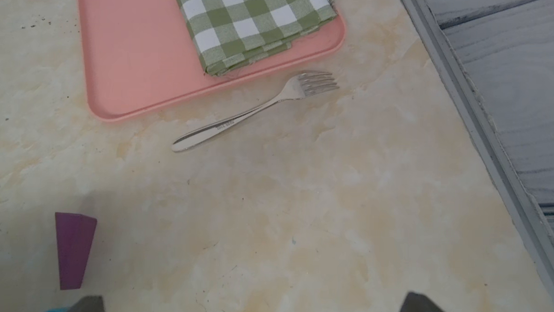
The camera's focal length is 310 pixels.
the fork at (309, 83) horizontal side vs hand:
right
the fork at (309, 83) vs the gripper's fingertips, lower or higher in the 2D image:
higher
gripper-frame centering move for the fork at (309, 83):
right by 56 millimeters; down by 26 millimeters
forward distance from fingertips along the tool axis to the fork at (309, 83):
260 millimeters
